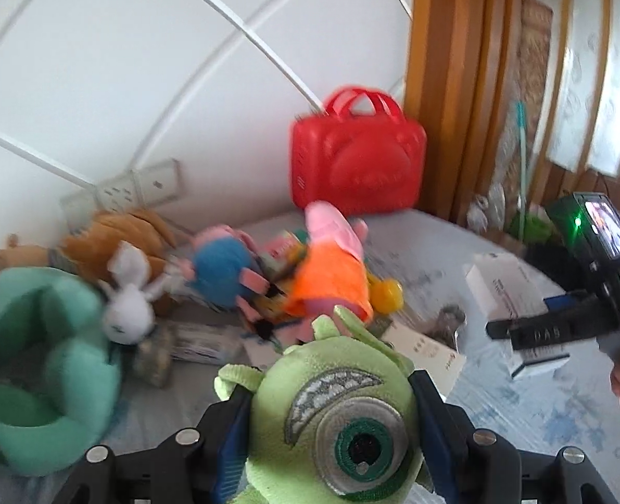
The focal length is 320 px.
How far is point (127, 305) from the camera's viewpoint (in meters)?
0.332

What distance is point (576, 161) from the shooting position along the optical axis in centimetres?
111.1

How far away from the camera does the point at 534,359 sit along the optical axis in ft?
0.701

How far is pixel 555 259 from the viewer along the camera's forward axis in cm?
96.5

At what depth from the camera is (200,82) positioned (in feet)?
1.791

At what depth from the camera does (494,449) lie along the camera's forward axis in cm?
5.8

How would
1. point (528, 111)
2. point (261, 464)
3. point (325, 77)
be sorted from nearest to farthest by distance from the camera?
point (261, 464), point (325, 77), point (528, 111)

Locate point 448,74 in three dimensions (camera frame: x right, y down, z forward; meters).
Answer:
(0.377, -0.519, 0.748)

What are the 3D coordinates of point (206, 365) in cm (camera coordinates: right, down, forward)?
(-14.0, 14.8, 39.2)

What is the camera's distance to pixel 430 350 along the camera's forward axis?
37.5cm

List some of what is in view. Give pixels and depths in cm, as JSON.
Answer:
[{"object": "flat white box", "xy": [425, 358], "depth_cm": 36.4}, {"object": "blue plush", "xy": [225, 264], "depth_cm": 41.1}, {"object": "orange dress", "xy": [334, 264], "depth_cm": 39.8}, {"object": "green one-eyed monster plush", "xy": [334, 426], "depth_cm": 8.8}, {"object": "red plastic case", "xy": [357, 155], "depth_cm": 62.8}, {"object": "white rabbit", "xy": [128, 301], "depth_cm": 33.8}]

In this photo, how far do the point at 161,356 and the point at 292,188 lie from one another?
483mm

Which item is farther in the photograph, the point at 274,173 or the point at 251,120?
the point at 274,173

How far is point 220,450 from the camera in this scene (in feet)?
0.218

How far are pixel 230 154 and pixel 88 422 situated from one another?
567mm

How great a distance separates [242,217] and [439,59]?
26.44 inches

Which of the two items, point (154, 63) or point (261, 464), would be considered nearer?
point (261, 464)

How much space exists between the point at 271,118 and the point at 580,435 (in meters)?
0.820
